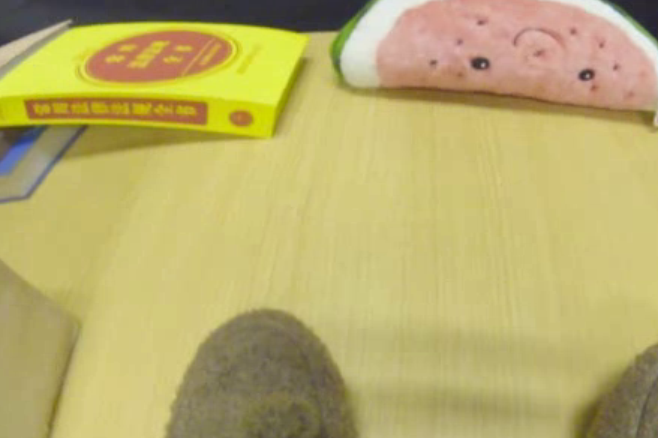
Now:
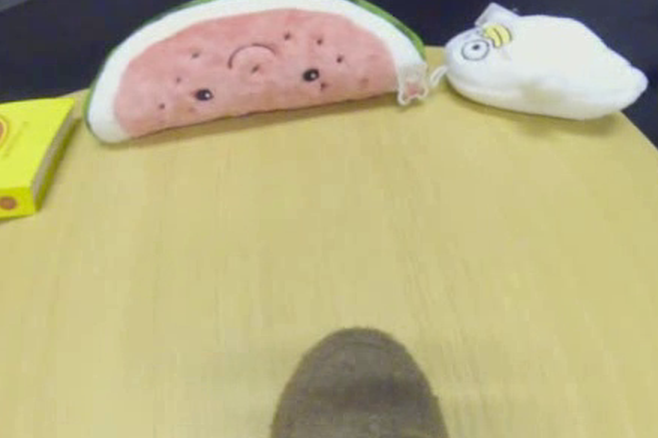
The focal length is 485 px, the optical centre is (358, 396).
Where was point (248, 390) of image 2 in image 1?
[546, 379]
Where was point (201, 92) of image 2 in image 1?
[479, 60]
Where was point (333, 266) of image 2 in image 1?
[619, 269]
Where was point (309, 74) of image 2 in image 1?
[585, 73]
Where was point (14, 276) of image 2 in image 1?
[246, 197]
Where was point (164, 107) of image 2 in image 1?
[435, 64]
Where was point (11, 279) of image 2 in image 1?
[242, 200]
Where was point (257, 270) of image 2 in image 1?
[548, 255]
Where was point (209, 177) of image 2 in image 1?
[479, 147]
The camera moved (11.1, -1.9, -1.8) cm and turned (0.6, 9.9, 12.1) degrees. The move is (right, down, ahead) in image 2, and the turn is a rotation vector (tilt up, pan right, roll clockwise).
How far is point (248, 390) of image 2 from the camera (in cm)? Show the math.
In image 1: (546, 379)
Lens distortion: too large to triangulate
Estimated depth ≈ 26.2 cm
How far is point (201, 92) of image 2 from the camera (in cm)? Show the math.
In image 1: (479, 60)
Lens distortion: too large to triangulate
Estimated depth ≈ 30.6 cm
